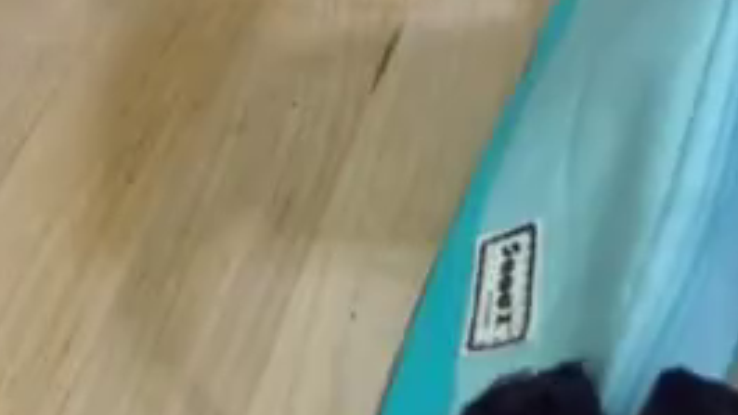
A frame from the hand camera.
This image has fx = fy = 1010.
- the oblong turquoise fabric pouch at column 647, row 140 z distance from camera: 21.8 cm
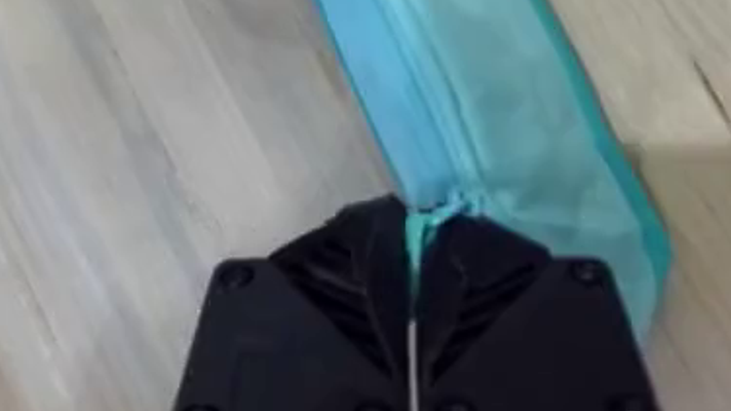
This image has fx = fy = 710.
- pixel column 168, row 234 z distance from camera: 36.0 cm
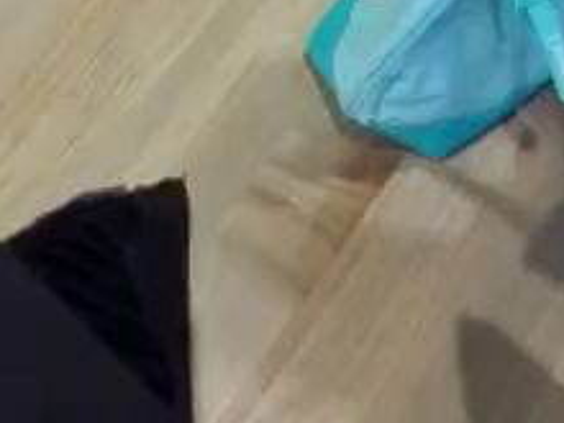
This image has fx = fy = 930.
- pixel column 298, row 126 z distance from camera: 39.9 cm
